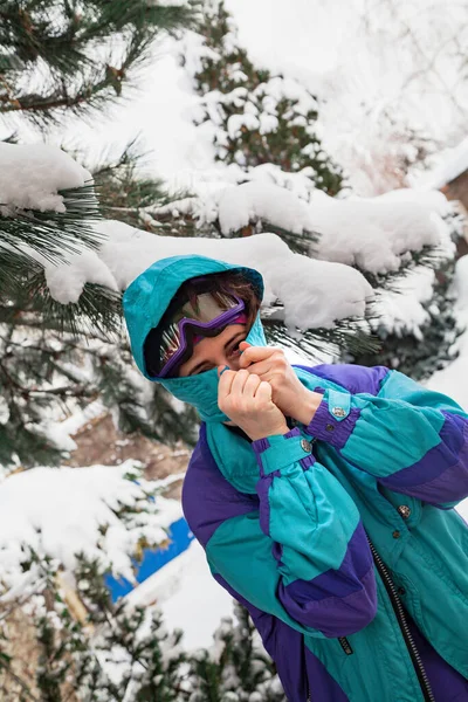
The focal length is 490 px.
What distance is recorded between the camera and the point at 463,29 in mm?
11766

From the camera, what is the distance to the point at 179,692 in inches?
84.4

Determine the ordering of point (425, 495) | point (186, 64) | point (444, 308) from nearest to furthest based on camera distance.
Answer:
point (425, 495) → point (444, 308) → point (186, 64)

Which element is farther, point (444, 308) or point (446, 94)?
point (446, 94)

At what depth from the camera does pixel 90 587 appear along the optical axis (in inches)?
113

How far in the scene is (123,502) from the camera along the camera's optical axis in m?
2.90

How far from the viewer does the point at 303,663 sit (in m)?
1.04

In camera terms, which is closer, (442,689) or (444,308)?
(442,689)

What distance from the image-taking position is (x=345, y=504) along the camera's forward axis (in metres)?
0.90

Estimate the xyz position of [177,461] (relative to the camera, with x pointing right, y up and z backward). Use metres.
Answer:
(-1.23, -2.40, -10.55)

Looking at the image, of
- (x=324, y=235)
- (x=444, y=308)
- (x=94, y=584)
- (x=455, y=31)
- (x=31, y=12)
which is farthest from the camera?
(x=455, y=31)

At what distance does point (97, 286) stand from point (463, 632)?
40.8 inches

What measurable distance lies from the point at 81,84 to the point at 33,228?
148 centimetres

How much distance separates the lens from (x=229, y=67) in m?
8.05

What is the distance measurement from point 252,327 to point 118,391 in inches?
87.6

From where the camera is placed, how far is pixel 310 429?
92 cm

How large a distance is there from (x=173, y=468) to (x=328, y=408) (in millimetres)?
9995

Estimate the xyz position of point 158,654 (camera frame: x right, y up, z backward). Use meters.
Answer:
(-0.33, -1.34, -2.15)

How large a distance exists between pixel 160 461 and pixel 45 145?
9908 mm

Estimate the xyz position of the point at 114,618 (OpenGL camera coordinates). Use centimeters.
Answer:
(-64, -144, -261)

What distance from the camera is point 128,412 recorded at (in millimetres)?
3238

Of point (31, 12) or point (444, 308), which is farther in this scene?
point (444, 308)

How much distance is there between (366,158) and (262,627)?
13.5m
